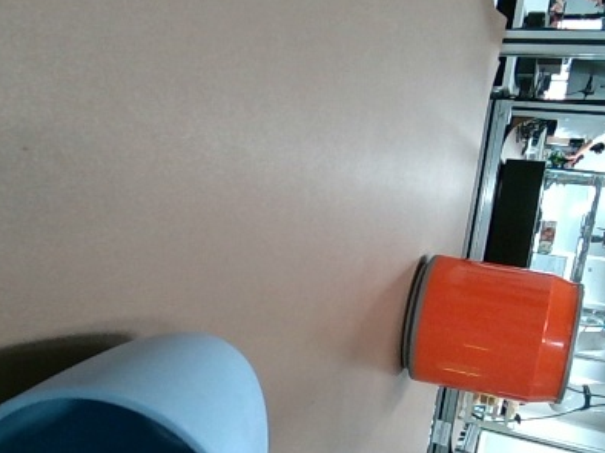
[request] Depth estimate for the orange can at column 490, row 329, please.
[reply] 0.737 m
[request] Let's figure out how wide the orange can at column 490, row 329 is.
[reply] 0.201 m
